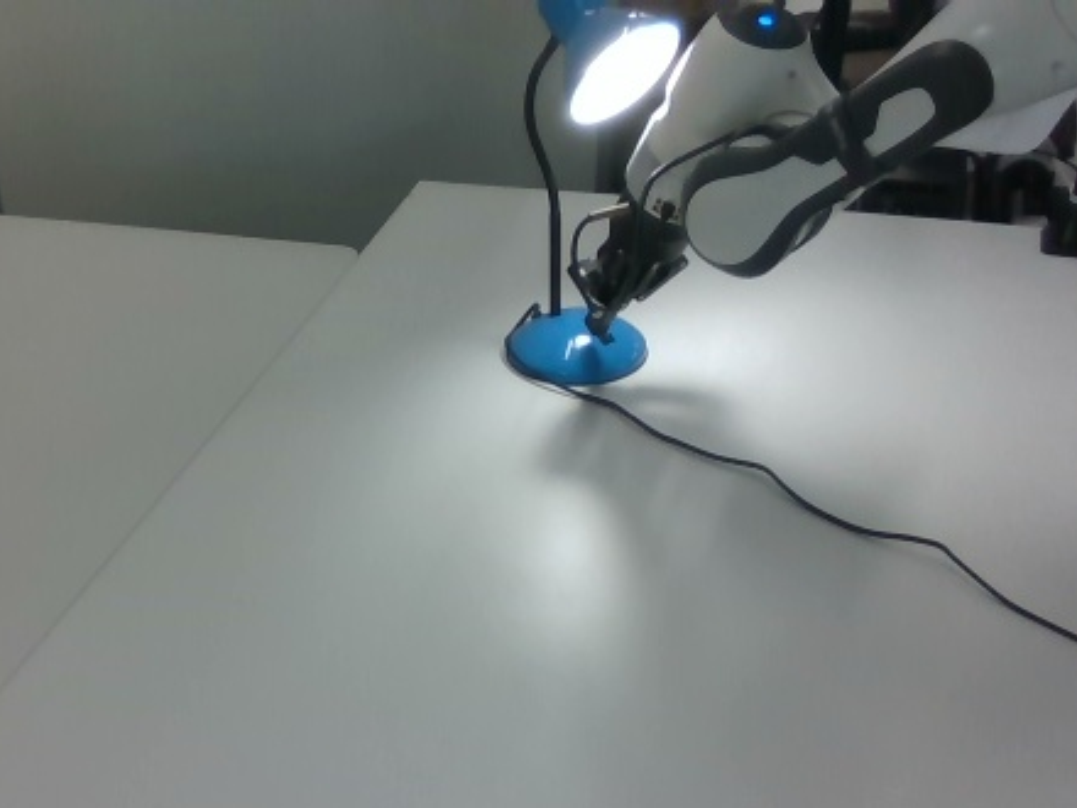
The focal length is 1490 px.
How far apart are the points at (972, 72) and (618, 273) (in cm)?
41.9
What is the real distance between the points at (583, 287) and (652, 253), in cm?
7.1
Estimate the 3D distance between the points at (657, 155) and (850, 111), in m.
0.225
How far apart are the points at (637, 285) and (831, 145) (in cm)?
34.2
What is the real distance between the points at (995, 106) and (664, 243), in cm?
34.7
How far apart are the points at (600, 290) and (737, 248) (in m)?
0.281
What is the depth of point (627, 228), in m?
1.322
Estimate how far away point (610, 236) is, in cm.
134.5
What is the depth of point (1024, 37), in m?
0.977
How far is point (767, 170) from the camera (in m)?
1.103
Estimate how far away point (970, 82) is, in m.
0.993
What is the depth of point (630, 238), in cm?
132.6
